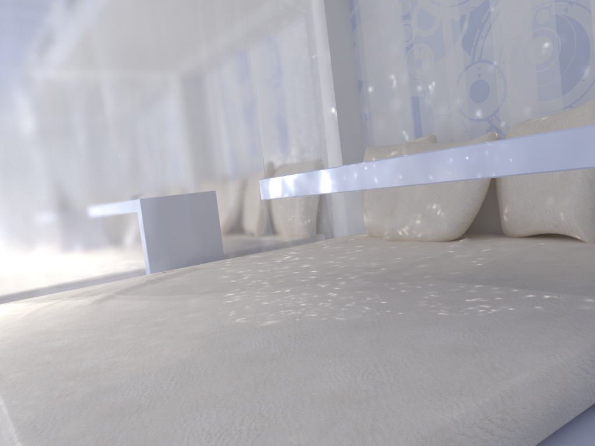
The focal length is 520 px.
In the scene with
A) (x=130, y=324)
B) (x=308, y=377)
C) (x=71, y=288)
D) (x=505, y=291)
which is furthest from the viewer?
(x=71, y=288)

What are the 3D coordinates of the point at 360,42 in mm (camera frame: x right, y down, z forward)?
(384, -1104, 3142)

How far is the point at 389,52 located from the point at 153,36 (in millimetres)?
1309

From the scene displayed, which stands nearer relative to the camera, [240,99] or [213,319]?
[213,319]

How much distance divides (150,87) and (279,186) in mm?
1318

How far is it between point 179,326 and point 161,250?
1.29m

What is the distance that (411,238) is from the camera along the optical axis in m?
2.37

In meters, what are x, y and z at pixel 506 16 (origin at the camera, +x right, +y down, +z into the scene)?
(0.96, -0.95, 2.36)

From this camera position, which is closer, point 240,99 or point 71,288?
point 71,288

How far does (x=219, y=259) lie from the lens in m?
2.72

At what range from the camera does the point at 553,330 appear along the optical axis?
0.92m

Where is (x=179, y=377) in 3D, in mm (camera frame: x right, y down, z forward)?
(-206, 271, 901)

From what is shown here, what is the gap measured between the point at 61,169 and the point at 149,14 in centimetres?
89

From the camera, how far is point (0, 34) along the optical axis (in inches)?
85.5

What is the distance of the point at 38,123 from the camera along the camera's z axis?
7.33 ft

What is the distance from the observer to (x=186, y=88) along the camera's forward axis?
2633 mm

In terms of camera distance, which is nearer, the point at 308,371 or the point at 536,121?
the point at 308,371

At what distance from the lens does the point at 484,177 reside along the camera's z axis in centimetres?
94

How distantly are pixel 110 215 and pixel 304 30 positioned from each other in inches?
62.2

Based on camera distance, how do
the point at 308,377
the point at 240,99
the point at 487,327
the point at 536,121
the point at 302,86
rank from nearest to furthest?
the point at 308,377, the point at 487,327, the point at 536,121, the point at 240,99, the point at 302,86

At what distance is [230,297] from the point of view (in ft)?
5.14

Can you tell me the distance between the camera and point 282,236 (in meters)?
2.92

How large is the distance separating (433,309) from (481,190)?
1.14m
